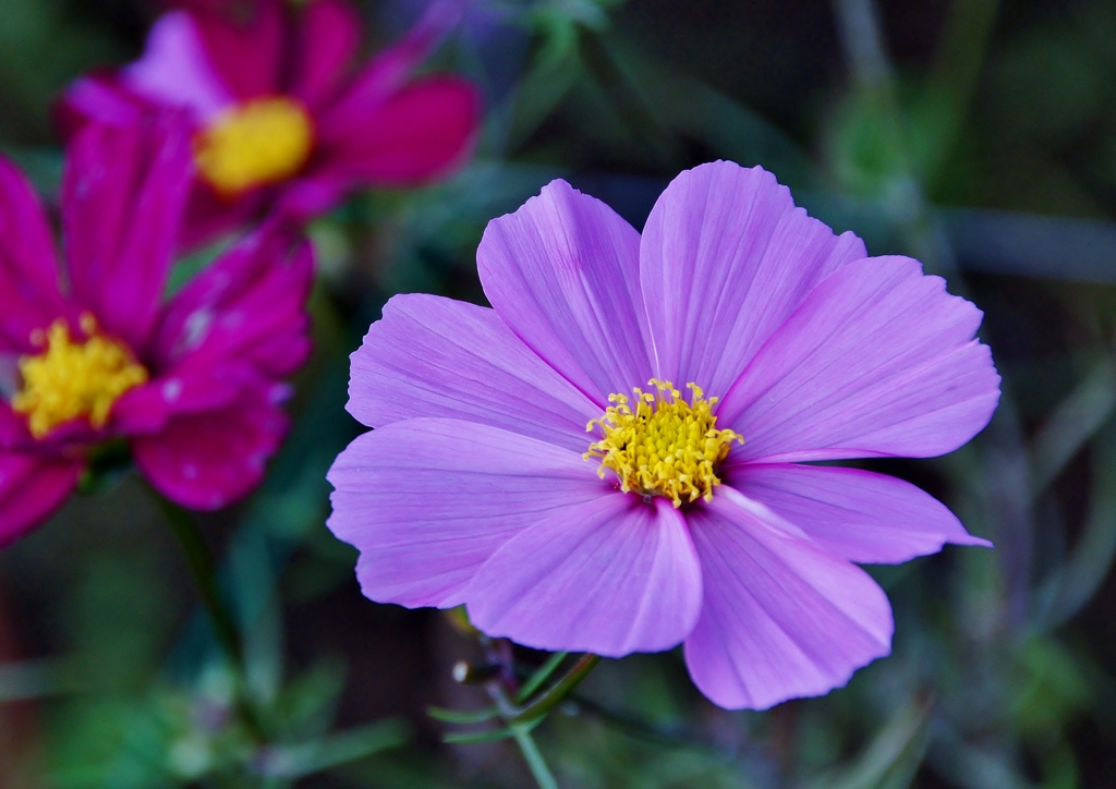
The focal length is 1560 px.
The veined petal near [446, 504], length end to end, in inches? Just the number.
1.1
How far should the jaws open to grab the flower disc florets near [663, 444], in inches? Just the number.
0.6
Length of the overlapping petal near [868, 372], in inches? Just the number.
1.1
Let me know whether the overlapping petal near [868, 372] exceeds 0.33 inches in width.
Yes.
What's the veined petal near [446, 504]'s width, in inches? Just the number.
0.8
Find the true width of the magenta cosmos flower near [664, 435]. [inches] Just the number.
2.8
